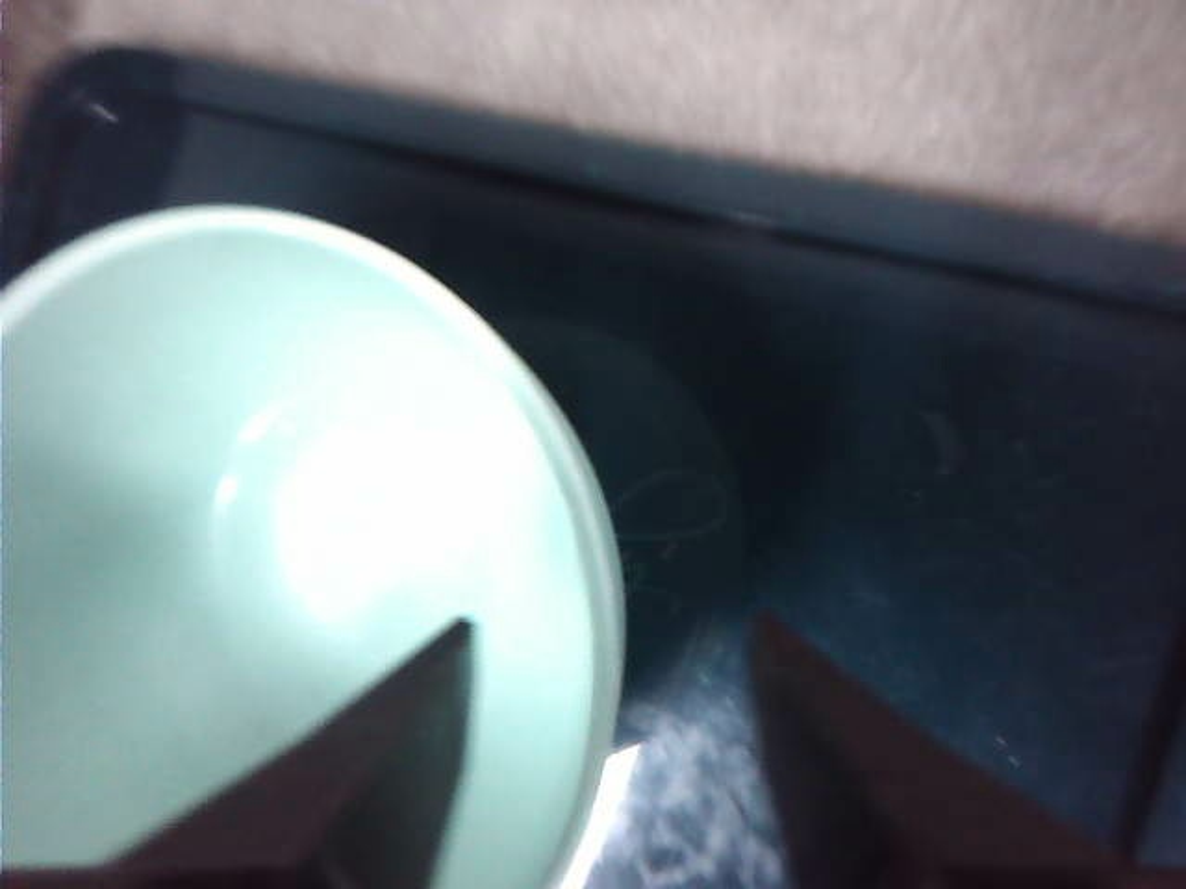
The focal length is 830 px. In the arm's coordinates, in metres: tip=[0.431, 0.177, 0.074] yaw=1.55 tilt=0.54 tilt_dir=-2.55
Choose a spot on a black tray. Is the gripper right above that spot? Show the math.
Black tray: pixel (879, 415)
Where the gripper would land: (614, 642)
Offset right in the image ≈ 0.037 m
Offset up in the image ≈ 0.036 m
Image right, in the arm's axes = (cos(yaw), sin(yaw)) = (cos(1.55), sin(1.55)) = (0.021, 1.000)
Image up, in the arm's axes = (-sin(yaw), cos(yaw)) = (-1.000, 0.021)
Move = offset right × image right + offset up × image up = 0.037 × (0.021, 1.000) + 0.036 × (-1.000, 0.021) = (-0.035, 0.038) m
Goal = tip + move = (0.431, 0.177) + (-0.035, 0.038) = (0.396, 0.215) m
Length of the move = √((-0.035)² + 0.038²) = 0.052 m
Lined up (within 0.02 m)? 0.052 ≥ 0.02, so no
